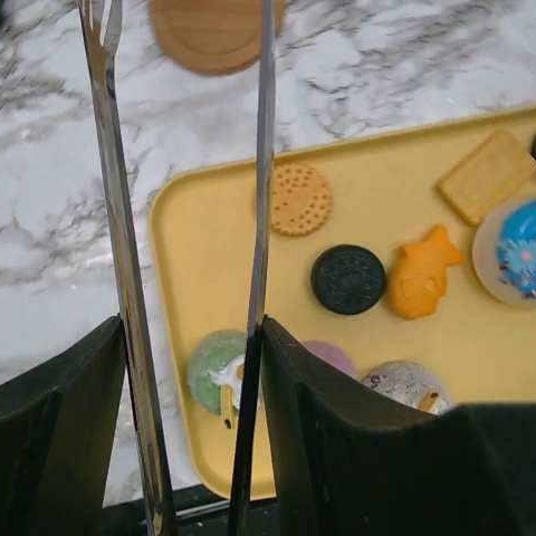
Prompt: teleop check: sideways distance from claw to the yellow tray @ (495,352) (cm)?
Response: Right: 19.4 centimetres

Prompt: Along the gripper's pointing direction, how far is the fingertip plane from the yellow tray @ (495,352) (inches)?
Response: 2.5 inches

